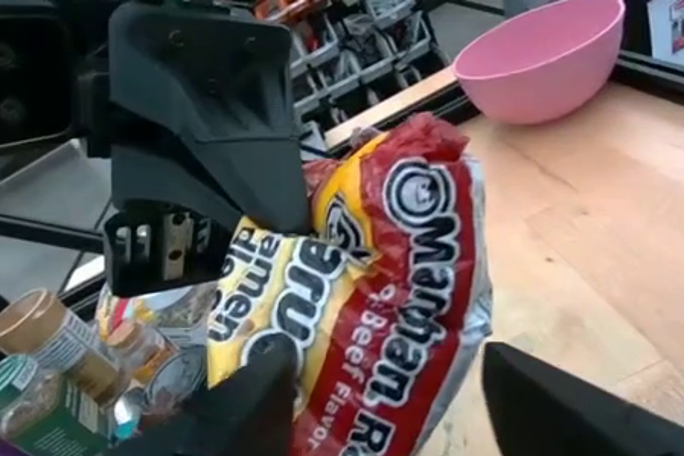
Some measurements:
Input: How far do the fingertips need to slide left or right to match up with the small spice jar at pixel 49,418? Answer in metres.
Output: Left by 0.214 metres.
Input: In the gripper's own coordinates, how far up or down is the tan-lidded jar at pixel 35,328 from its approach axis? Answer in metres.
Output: Down by 0.122 metres.
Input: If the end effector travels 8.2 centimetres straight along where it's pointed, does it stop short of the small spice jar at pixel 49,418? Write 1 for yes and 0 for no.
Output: 1
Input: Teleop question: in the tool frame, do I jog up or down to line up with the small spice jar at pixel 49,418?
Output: Down.
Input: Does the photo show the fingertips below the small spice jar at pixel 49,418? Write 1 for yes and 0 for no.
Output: 0.
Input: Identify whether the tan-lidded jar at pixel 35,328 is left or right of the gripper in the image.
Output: Left.
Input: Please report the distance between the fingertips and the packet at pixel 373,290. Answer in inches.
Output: 0.6 inches.
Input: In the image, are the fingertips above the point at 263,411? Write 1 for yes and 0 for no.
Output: 1.
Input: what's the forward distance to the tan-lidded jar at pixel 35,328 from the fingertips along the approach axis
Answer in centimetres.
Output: 26.0 centimetres.
